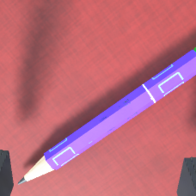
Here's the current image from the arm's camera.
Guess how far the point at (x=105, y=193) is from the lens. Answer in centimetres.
14.0 cm.
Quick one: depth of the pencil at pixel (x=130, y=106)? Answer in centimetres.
Depth: 12.4 cm.
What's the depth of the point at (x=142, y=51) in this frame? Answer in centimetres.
12.9 cm.
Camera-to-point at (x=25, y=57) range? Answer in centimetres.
Roughly 13.0 cm from the viewpoint.
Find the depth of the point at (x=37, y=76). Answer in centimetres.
The camera is 13.1 cm from the point at (x=37, y=76).
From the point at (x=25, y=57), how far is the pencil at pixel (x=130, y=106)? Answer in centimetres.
Close to 4.7 cm.
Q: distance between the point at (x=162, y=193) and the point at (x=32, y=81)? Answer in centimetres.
It's about 7.5 cm.
